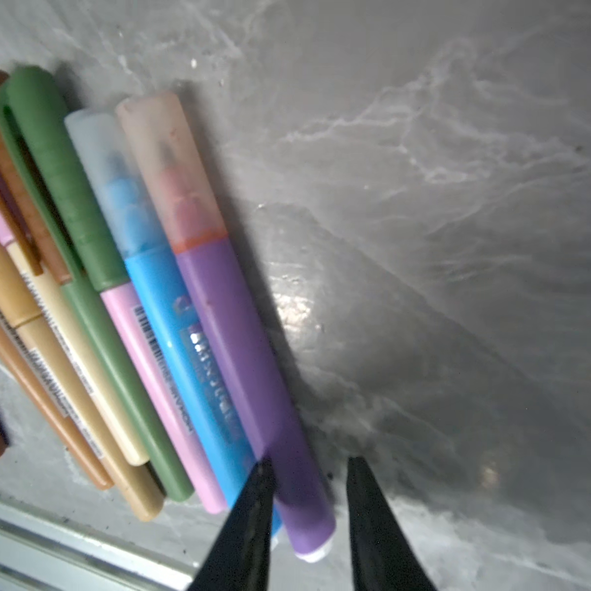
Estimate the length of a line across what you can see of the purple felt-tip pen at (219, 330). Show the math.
Physical size ≈ 2.1 cm
Edge pixels: (192, 341), (258, 316)
Size in pixels = √((258 - 192)² + (341 - 316)²) = 71 px
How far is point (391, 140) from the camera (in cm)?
8.1
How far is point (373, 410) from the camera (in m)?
0.101
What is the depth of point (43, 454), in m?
0.141
